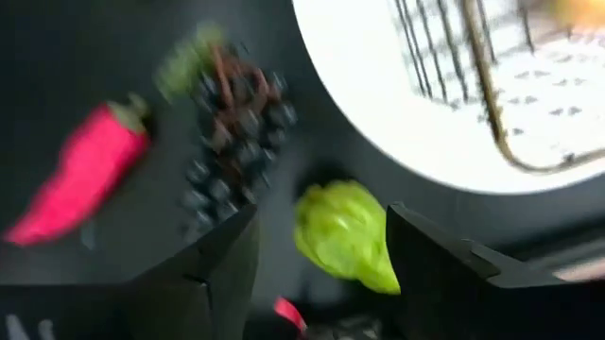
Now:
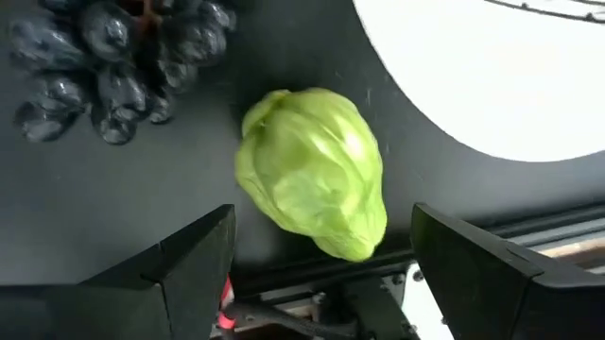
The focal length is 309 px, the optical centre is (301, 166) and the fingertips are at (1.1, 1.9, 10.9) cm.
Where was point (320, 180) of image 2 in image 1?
[342, 242]
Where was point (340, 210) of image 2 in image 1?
[361, 258]
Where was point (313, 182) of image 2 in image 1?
[338, 244]
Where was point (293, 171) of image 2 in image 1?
[325, 239]
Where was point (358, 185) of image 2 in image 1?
[369, 240]
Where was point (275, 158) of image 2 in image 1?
[313, 232]
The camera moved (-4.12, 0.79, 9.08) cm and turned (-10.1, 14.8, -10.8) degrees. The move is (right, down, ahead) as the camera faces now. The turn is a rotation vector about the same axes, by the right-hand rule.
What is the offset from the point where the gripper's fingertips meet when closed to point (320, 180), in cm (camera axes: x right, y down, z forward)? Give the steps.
Same point in image 1: (342, 242)
Lens distortion: small
Without the rotation = (342, 242) rotated by (10.1, -14.8, 10.8) degrees = (252, 185)
Parallax in x = 252 - 320 = -68 px
Pixels from centre = 252 - 301 = -49 px
Depth = (focal length * move right - pixels from centre * move ahead) / parallax = (309 * (-4.12) - (-49) * 9.08) / (-68) = (-1273.08 - (-444.92)) / (-68) = -828.16 / (-68) = 12.2 cm
Right of the camera = (x - centre x) * depth / focal length = (320 - 301) * 12.2 / 309 = 0.8 cm
Down from the camera = (y - centre y) * depth / focal length = (180 - 166) * 12.2 / 309 = 0.6 cm
Offset = (right, down, depth) - fingertips = (0.8, 0.6, 12.2) - (1.1, 1.9, 10.9) = (-0.3, -1.3, 1.3) cm
Between the fingers? no
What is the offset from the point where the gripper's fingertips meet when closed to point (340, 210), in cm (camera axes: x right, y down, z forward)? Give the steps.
Same point in image 1: (361, 258)
Lens distortion: small
Without the rotation = (361, 258) rotated by (10.1, -14.8, 10.8) degrees = (268, 202)
Parallax in x = 268 - 340 = -72 px
Pixels from centre = 268 - 301 = -33 px
Depth = (focal length * move right - pixels from centre * move ahead) / parallax = (309 * (-4.12) - (-33) * 9.08) / (-72) = (-1273.08 - (-299.64)) / (-72) = -973.44 / (-72) = 13.5 cm
Right of the camera = (x - centre x) * depth / focal length = (340 - 301) * 13.5 / 309 = 1.7 cm
Down from the camera = (y - centre y) * depth / focal length = (210 - 166) * 13.5 / 309 = 1.9 cm
Offset = (right, down, depth) - fingertips = (1.7, 1.9, 13.5) - (1.1, 1.9, 10.9) = (0.6, 0.0, 2.6) cm
Between the fingers? no
